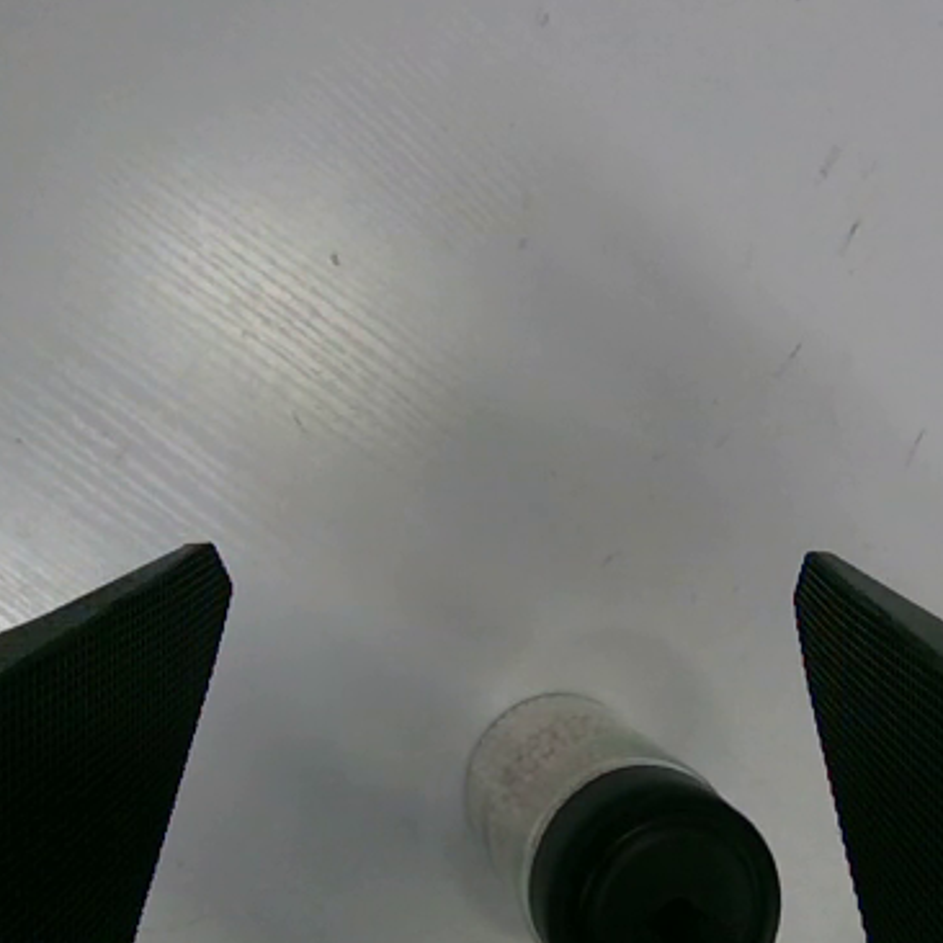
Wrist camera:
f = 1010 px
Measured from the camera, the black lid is 25 centimetres away.
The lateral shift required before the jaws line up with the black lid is 3 centimetres to the right.
